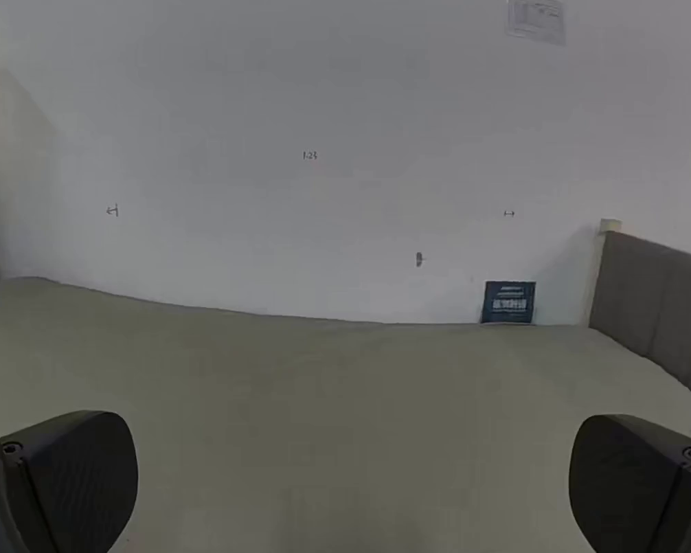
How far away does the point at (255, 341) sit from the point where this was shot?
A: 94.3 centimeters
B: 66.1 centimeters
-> A
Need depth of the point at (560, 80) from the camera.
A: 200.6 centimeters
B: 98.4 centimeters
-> B
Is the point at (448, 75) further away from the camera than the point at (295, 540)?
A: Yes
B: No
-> A
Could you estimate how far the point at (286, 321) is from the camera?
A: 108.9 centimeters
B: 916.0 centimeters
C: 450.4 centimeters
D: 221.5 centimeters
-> A
